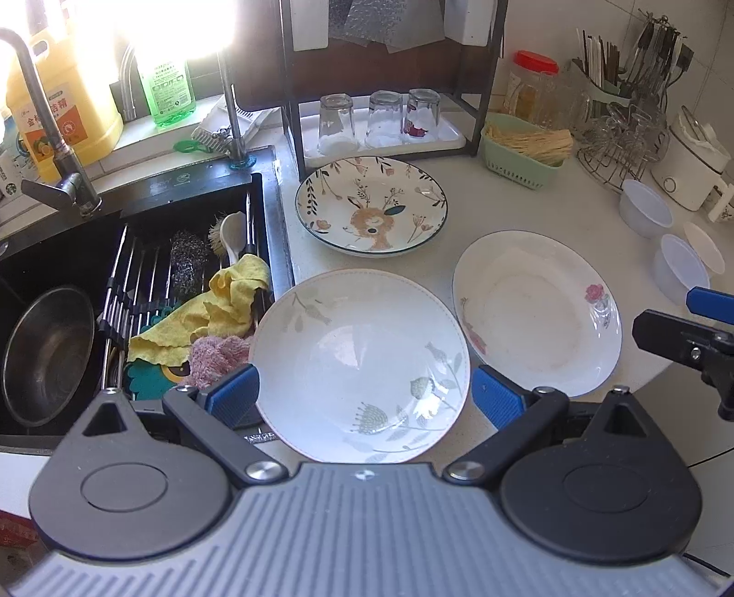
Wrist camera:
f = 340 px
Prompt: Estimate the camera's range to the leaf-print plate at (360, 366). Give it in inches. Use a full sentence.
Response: The camera is separated from the leaf-print plate at (360, 366) by 12.2in.

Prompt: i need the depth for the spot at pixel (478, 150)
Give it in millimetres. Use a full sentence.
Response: From the lens, the spot at pixel (478, 150) is about 538mm away.

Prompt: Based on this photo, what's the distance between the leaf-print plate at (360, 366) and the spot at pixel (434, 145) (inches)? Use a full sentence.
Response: The estimated distance from the spot at pixel (434, 145) to the leaf-print plate at (360, 366) is 14.4in.

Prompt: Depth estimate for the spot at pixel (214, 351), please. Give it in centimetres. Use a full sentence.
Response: From where the picture was taken, the spot at pixel (214, 351) is about 32.6cm away.

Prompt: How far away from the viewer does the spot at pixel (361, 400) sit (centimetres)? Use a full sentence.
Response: The spot at pixel (361, 400) sits 29.0cm from the camera.

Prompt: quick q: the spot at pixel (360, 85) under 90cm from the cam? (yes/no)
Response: Yes.

